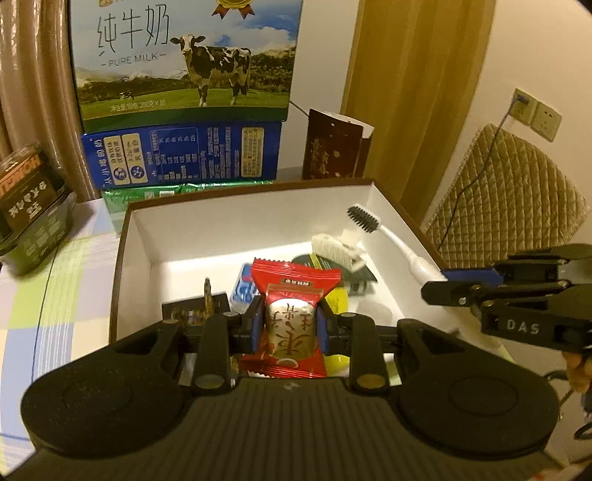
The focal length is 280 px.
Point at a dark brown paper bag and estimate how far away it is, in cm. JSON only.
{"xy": [335, 148], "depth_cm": 45.3}
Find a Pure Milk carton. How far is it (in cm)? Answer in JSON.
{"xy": [185, 59], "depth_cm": 24.5}
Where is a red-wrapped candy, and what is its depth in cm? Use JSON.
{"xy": [292, 322], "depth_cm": 12.6}
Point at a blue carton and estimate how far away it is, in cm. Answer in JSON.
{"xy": [181, 155], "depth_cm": 33.7}
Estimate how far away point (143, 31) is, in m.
0.206
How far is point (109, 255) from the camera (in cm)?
38.1
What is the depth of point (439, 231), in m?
0.861
